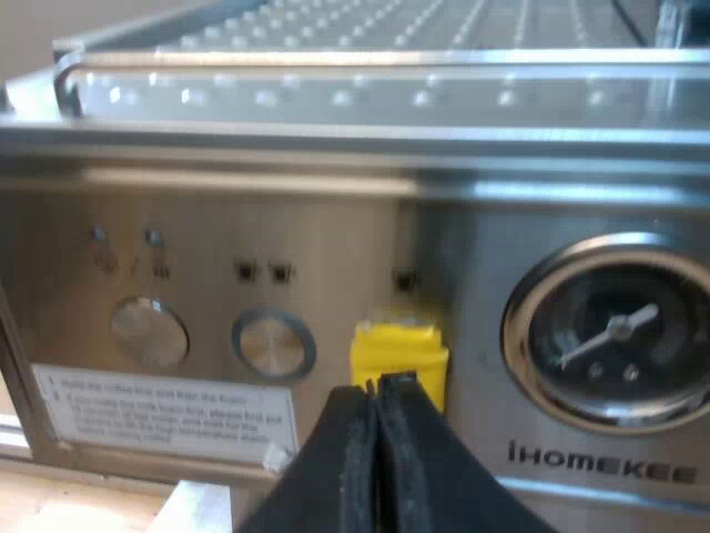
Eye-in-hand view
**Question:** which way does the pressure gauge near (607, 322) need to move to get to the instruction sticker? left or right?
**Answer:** left

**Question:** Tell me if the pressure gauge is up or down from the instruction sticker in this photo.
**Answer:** up

